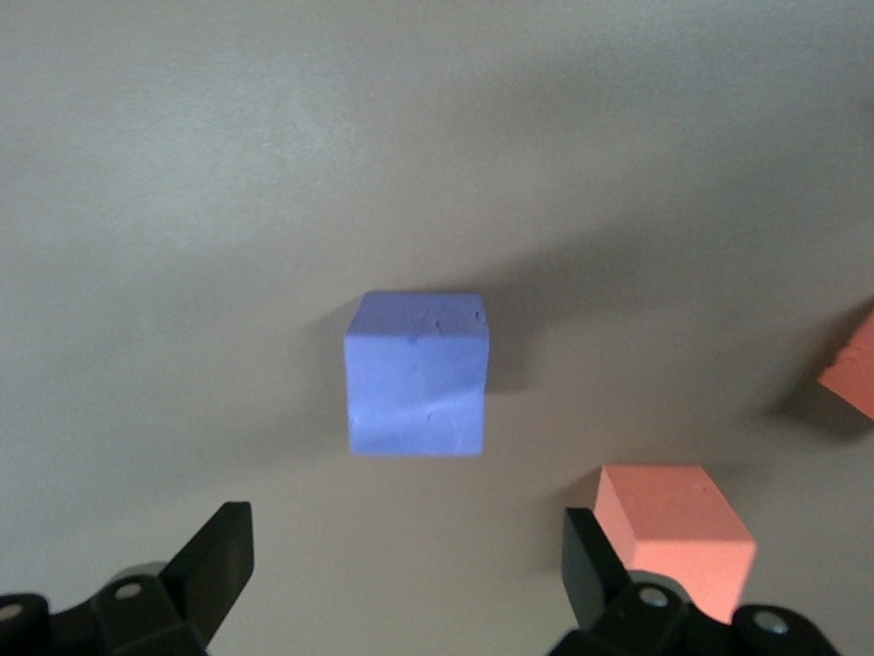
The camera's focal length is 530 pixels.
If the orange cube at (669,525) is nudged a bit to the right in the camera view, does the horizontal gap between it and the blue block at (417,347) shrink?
No.
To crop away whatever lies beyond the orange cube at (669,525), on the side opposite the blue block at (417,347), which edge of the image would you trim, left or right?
Right.
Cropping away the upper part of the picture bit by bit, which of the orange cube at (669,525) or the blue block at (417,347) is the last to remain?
The orange cube.
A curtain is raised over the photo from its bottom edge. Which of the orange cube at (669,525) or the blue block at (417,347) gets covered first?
The orange cube.
